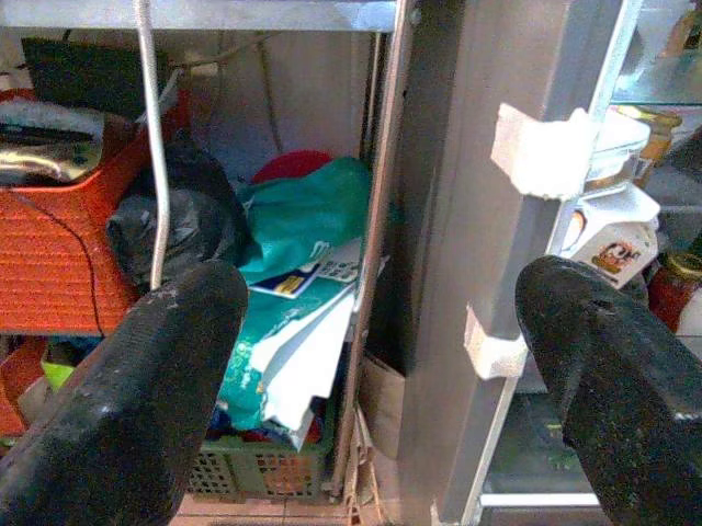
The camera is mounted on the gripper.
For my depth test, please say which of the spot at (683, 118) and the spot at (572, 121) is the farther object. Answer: the spot at (683, 118)
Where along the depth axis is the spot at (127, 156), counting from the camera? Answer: around 48 centimetres
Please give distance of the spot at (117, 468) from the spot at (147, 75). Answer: around 30 centimetres
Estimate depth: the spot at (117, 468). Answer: around 6 centimetres
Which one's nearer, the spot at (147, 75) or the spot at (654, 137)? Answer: the spot at (147, 75)
